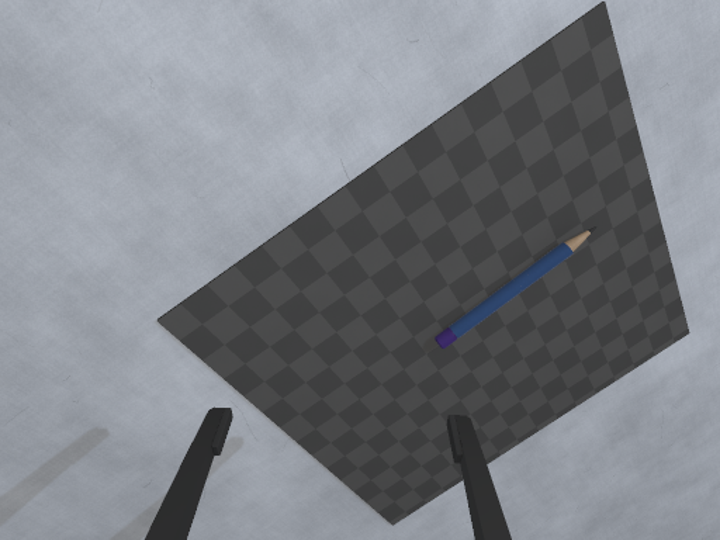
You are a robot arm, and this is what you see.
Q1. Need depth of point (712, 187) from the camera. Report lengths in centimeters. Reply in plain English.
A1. From the viewpoint of this photo, point (712, 187) is 24.7 centimetres away.

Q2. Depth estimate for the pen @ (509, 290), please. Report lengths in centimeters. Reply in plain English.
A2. The range from the camera to the pen @ (509, 290) is 23.3 centimetres.

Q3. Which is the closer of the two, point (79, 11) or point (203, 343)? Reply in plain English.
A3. Comparing how far point (79, 11) and point (203, 343) are from the camera, the nearer is point (79, 11).

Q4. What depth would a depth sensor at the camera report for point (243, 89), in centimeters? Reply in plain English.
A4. The camera sees point (243, 89) at a depth of 17.1 centimetres.

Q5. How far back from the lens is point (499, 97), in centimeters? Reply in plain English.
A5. From the lens, point (499, 97) is about 19.4 centimetres away.

